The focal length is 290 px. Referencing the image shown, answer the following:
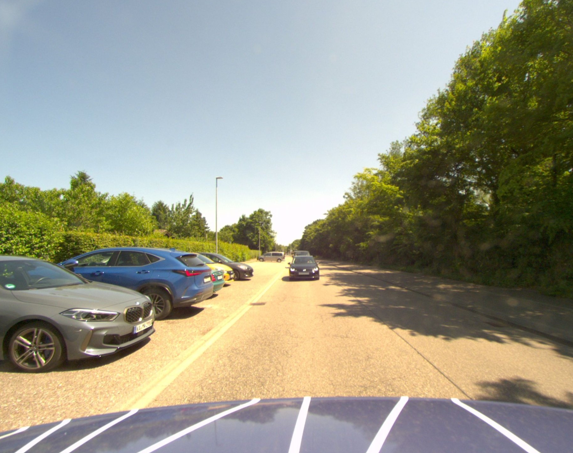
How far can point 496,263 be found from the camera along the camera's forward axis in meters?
14.2

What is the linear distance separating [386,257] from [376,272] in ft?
23.0

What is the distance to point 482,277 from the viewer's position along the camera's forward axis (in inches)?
545

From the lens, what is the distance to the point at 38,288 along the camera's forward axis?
4.93 m

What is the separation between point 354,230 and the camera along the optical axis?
4499 cm

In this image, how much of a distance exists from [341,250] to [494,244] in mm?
45697

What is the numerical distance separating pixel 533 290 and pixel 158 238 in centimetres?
2056

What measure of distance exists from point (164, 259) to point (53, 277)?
2104 mm

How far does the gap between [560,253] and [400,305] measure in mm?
8609

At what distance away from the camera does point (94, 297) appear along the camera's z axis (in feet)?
15.9

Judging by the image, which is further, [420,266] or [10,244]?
[420,266]

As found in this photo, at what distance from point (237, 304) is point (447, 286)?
10720 millimetres

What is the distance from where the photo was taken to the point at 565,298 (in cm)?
907

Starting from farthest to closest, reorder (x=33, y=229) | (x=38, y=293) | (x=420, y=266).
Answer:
(x=420, y=266)
(x=33, y=229)
(x=38, y=293)

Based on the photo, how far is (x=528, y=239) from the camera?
11232 mm

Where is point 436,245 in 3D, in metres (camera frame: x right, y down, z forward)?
(12.15, 1.56, 22.09)

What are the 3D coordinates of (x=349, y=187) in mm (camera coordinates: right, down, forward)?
(9331, -5482, 41451)

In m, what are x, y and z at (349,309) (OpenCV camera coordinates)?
(1.89, 2.43, 8.12)

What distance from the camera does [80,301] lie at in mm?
4429

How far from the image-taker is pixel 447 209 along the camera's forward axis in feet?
60.0

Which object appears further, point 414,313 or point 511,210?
point 511,210

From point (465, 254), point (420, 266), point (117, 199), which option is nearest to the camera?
point (117, 199)

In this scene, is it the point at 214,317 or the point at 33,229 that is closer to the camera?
the point at 214,317
